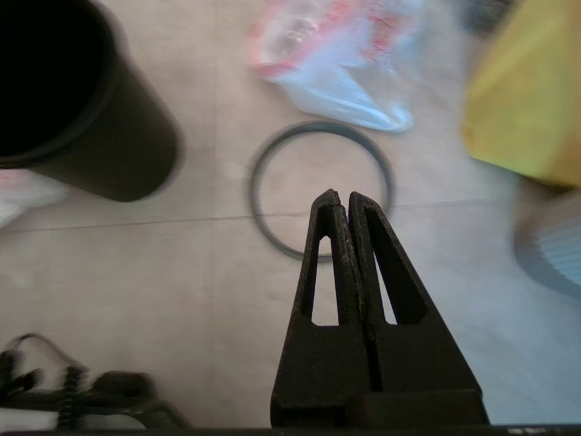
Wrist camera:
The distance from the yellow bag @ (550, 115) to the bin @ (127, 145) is 58.6 centimetres.
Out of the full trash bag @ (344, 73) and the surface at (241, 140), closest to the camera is the full trash bag @ (344, 73).
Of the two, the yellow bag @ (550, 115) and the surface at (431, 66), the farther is the surface at (431, 66).
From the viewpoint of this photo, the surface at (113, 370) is 66.4 centimetres away.
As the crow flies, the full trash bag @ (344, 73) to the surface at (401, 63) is 17.6 centimetres.
